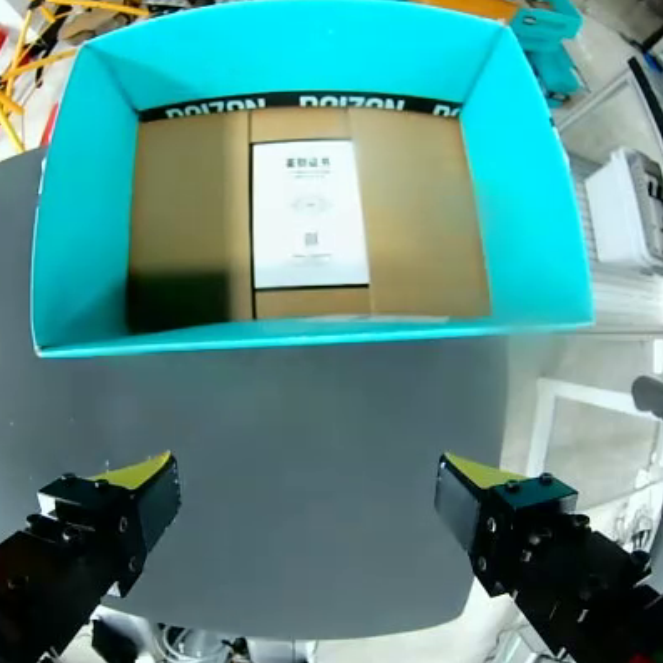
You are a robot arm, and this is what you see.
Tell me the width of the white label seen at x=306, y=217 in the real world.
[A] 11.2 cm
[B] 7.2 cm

[A]

